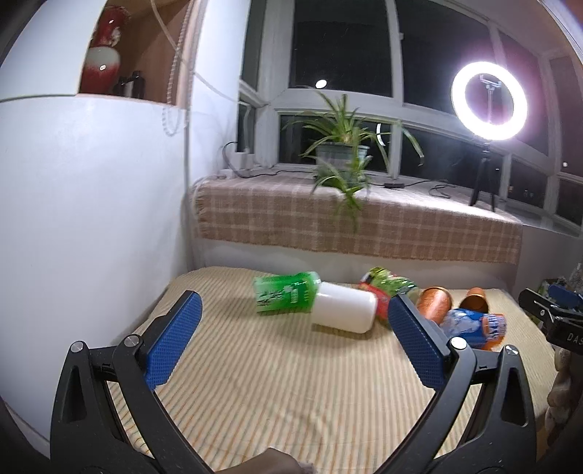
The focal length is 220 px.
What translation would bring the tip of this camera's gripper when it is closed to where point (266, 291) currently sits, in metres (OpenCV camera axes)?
(-0.043, 0.070, 0.256)

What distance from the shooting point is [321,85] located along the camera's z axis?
3.799ft

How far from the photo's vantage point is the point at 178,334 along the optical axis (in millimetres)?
80

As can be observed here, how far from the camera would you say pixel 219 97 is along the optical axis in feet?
2.018

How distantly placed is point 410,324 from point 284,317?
343 millimetres

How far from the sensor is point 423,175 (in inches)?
46.69

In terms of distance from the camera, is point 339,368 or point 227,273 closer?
point 339,368

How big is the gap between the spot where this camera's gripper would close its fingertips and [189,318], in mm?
62

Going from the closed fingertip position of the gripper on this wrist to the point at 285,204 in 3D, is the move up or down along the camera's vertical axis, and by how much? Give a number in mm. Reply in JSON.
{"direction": "up", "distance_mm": 100}

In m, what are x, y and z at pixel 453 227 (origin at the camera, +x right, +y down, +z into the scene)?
(0.415, -0.012, 0.465)

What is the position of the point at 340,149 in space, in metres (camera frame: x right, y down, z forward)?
(0.137, -0.228, 0.580)

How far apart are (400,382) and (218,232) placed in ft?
1.730

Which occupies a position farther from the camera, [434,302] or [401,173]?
[401,173]

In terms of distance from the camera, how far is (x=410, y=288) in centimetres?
34.6

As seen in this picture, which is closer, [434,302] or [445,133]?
[434,302]

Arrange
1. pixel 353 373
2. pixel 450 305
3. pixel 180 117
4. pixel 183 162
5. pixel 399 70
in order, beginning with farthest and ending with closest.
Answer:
pixel 399 70
pixel 183 162
pixel 180 117
pixel 450 305
pixel 353 373

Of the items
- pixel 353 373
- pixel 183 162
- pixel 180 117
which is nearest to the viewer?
pixel 353 373

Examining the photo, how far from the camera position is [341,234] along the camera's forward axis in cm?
51.3

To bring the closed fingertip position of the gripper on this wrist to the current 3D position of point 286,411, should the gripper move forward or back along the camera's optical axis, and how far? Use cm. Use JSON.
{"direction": "forward", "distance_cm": 8.3}

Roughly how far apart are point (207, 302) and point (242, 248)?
188 mm

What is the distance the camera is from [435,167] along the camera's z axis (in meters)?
1.157

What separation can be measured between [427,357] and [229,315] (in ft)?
1.248

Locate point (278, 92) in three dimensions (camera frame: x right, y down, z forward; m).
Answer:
(-0.076, -0.845, 1.169)

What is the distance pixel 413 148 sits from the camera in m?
1.155

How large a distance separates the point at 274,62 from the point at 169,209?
1198 mm

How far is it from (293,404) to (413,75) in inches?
64.30

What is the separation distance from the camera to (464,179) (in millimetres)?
1127
